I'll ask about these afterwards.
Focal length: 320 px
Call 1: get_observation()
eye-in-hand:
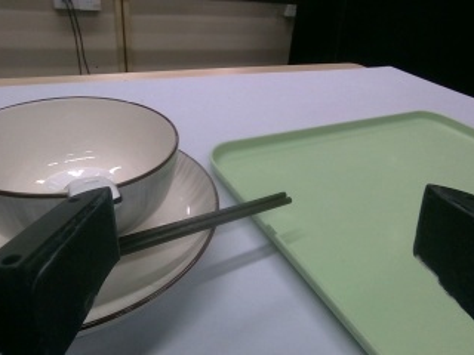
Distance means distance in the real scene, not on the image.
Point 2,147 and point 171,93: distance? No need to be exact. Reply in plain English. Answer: Looks like 267 mm.
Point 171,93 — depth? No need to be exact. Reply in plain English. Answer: Estimated at 435 mm.
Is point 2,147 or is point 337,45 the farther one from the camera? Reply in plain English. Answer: Looks like point 337,45.
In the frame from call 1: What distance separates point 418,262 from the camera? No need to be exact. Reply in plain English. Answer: That's 228 mm.
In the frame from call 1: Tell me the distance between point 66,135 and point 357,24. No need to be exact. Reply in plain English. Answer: Looks like 1351 mm.
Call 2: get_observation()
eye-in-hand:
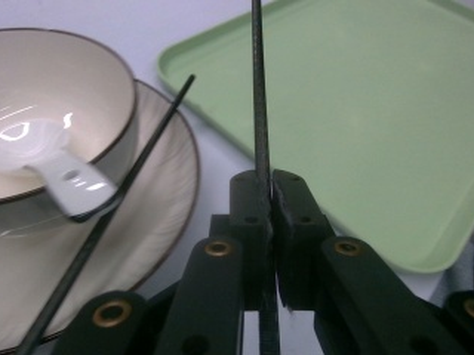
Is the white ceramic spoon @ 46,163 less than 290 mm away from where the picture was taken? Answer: yep
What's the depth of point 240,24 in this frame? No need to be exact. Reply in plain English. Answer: I'd estimate 321 mm.
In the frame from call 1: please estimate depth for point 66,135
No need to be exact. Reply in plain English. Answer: 218 mm from the camera.
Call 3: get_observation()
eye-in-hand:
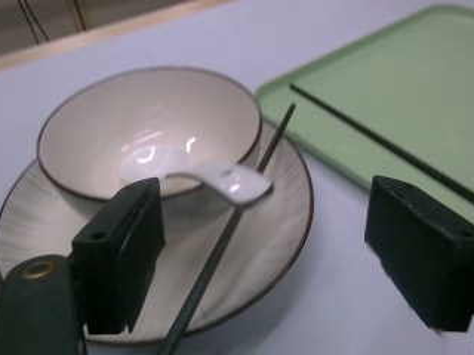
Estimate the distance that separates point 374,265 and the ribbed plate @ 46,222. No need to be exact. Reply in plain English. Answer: I'd say 201 mm.
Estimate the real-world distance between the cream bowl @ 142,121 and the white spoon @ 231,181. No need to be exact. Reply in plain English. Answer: 115 mm or so.
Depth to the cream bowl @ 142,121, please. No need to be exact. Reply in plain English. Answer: The depth is 210 mm.
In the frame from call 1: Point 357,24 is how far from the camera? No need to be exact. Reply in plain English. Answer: Around 1279 mm.
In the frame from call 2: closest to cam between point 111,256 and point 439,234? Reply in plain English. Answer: Point 111,256 sits closer.
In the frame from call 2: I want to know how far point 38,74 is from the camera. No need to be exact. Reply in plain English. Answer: Approximately 179 mm.
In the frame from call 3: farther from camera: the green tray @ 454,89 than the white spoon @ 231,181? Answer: yep
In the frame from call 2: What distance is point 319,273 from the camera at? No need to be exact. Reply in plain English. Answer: That's 73 mm.
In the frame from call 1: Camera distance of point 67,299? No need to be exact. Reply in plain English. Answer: The depth is 66 mm.
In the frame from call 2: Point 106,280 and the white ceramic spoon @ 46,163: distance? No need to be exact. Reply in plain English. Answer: approx 71 mm
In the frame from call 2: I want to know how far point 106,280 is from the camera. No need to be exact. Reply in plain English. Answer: Approximately 164 mm.
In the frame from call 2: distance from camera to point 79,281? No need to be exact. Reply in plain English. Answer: Approximately 164 mm.
